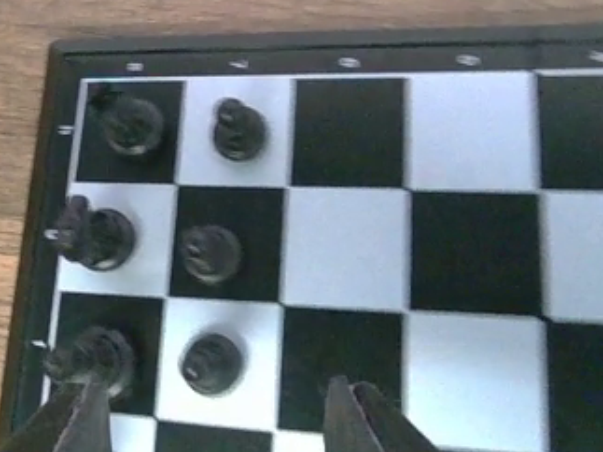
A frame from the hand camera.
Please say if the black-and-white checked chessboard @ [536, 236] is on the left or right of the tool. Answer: Easy: right.
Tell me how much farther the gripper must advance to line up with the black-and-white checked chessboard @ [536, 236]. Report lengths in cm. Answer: The black-and-white checked chessboard @ [536, 236]: 8.5 centimeters.
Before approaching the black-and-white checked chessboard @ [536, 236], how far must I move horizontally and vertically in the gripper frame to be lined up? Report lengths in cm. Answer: Move 8.0 centimeters right and 2.1 centimeters down.
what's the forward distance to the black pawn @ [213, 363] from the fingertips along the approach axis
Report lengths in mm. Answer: Close to 75 millimeters.
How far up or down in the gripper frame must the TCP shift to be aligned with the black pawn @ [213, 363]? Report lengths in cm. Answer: Move the gripper 5.2 centimeters down.
